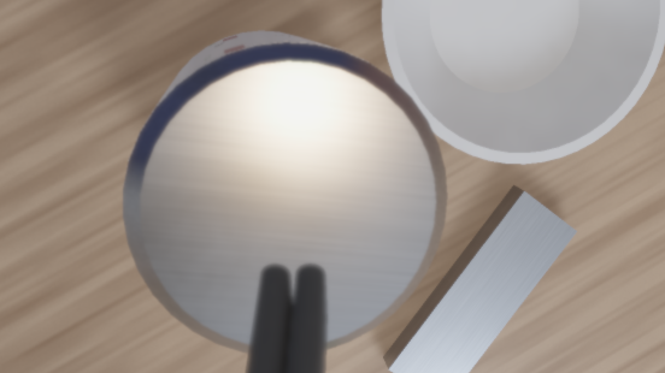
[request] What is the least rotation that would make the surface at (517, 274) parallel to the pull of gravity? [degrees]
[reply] 90
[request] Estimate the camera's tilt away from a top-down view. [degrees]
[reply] 16
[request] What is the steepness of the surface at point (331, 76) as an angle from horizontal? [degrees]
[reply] 0
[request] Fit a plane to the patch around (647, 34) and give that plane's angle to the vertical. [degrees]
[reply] 38
